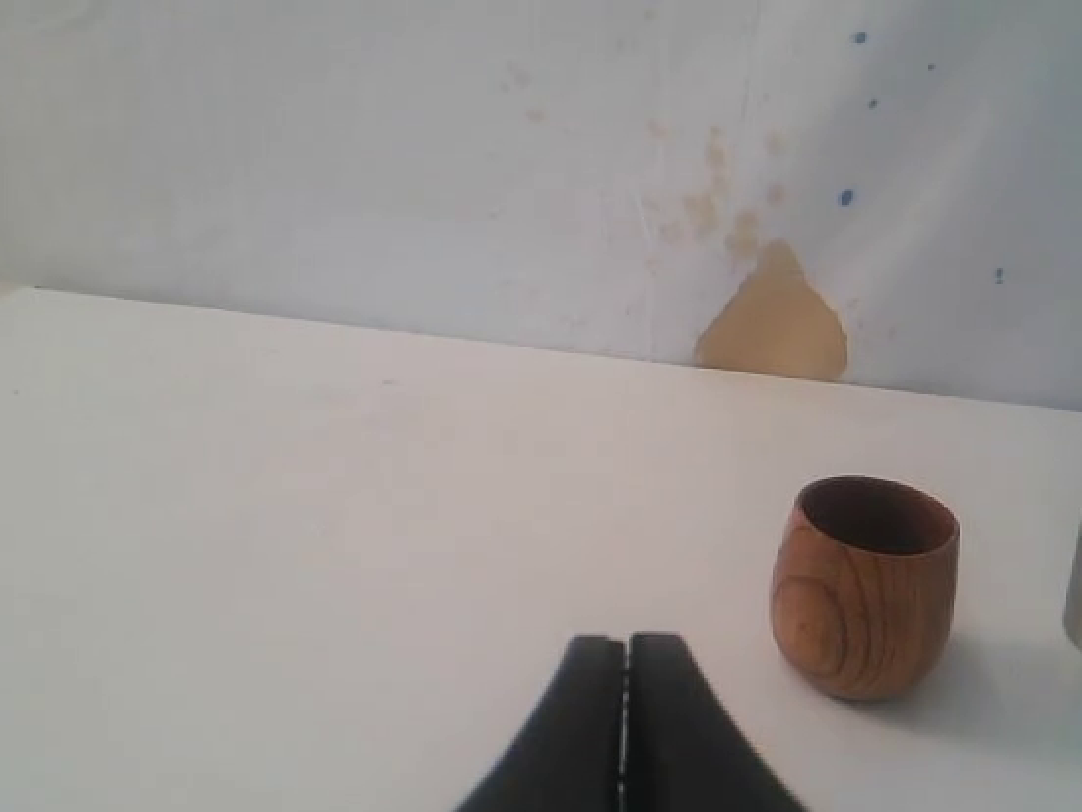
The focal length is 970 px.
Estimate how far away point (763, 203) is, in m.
0.714
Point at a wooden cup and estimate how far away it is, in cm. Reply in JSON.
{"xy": [903, 533], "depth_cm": 42.4}
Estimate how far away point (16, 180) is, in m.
0.804
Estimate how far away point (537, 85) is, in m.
0.706
